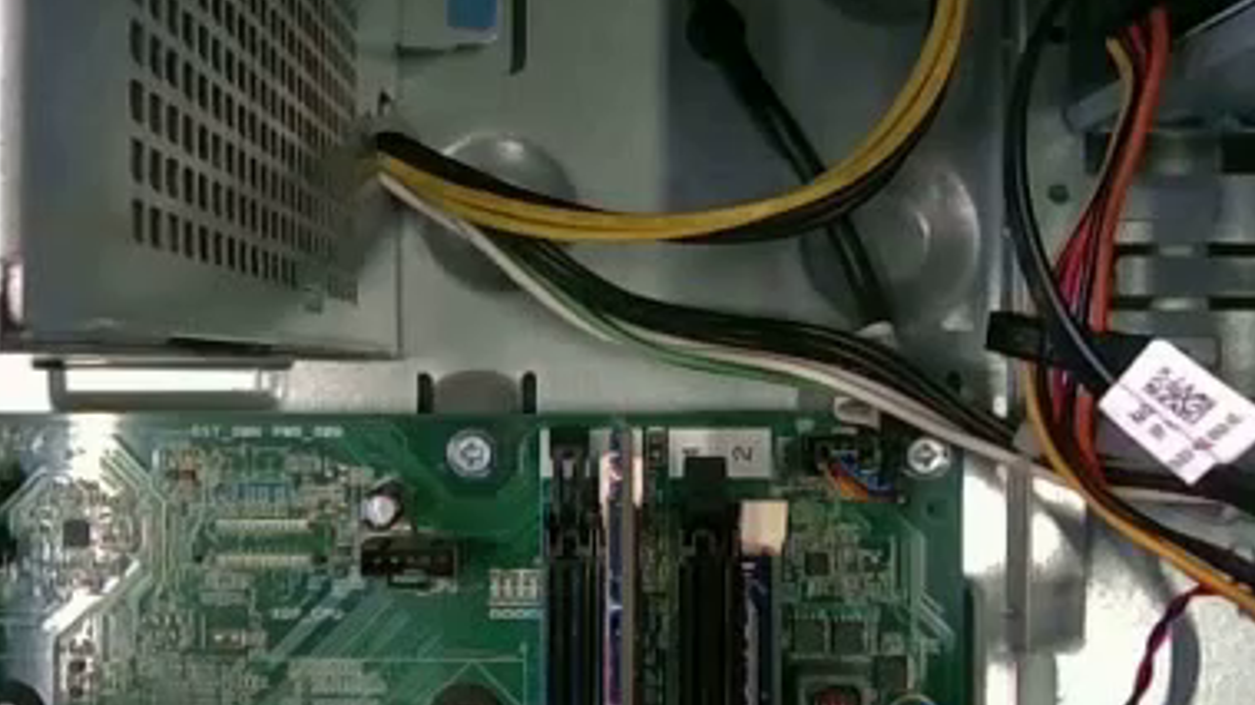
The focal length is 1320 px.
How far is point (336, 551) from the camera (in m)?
0.213
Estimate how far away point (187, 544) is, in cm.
21.4
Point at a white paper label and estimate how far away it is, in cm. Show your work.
Position in the image: (1180, 412)
Edge pixels: (1131, 371), (1237, 456)
Apparent size = √((1237 - 1131)² + (456 - 371)²) = 136 px
Physical size ≈ 1.3 cm
Distance from the camera = focal length · physical size / apparent size = 1320 · 1.3 / 136 = 12.6 cm
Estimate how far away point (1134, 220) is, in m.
0.213
